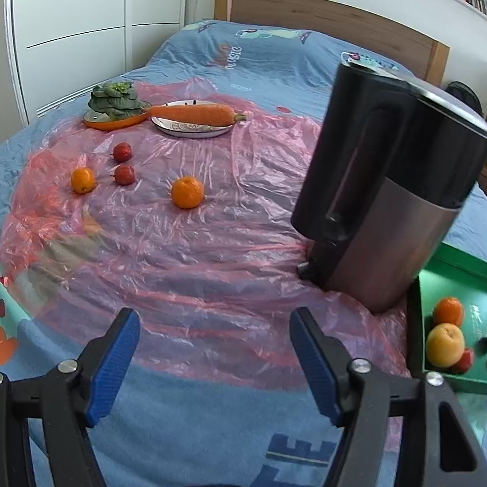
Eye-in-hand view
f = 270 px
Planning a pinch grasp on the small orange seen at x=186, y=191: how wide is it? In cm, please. 4.6 cm
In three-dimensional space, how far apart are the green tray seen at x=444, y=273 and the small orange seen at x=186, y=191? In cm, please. 40.9 cm
